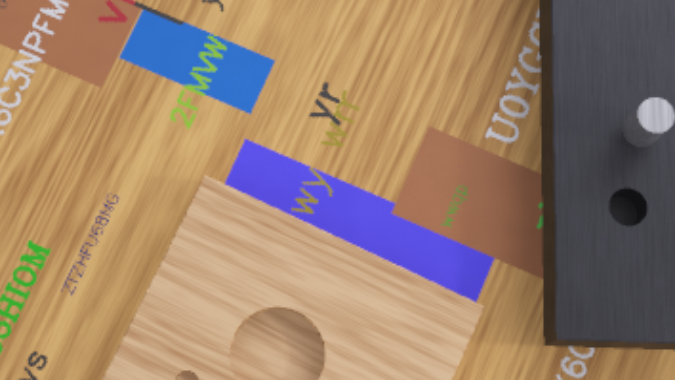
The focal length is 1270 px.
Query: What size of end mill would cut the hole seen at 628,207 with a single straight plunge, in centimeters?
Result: 1.3 cm
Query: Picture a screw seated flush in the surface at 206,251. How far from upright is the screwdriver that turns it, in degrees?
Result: 0 deg
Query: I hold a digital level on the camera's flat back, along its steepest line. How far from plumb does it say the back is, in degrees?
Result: 77 deg
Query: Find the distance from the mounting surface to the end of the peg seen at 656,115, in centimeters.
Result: 1.8 cm
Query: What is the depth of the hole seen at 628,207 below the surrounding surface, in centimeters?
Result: 1.2 cm
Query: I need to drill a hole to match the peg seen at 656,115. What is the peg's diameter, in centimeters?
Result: 1.2 cm
